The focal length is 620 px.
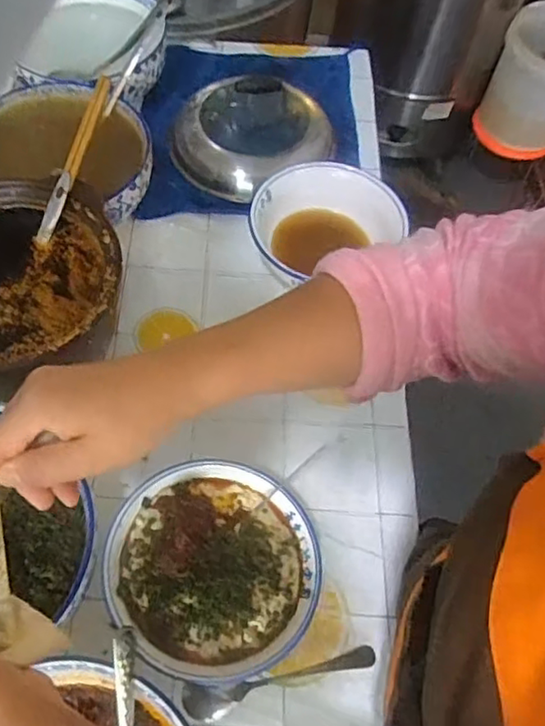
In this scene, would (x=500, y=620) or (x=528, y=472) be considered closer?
(x=500, y=620)

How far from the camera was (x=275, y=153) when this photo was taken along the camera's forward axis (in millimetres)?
875

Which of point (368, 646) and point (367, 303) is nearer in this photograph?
point (367, 303)

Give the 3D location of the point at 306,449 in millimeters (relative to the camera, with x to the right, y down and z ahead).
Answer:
(32, 92, 669)

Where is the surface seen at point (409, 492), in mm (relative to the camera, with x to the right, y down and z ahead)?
(139, 135, 668)

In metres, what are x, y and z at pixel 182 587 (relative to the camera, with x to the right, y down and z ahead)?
(-0.078, 0.188, 0.514)

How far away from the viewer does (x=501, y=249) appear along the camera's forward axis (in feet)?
1.211

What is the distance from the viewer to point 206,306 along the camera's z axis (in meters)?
0.768

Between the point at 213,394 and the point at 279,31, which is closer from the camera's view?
the point at 213,394

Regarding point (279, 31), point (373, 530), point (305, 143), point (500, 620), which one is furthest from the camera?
point (279, 31)

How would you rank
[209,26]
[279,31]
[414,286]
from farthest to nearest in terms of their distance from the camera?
1. [279,31]
2. [209,26]
3. [414,286]

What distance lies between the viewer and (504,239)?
0.373m

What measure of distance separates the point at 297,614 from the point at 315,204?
0.487 metres

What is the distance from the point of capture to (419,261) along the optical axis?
1.327 feet

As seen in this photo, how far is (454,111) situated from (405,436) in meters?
1.283

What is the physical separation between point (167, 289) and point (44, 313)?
0.208 metres

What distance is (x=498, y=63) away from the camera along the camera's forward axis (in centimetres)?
155.4

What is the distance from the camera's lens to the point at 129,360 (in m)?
0.360

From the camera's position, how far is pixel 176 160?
0.853 m

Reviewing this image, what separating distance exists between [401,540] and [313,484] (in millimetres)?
103

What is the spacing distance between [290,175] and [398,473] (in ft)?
1.214

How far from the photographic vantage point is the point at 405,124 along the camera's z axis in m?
1.753

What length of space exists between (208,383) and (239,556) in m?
0.231
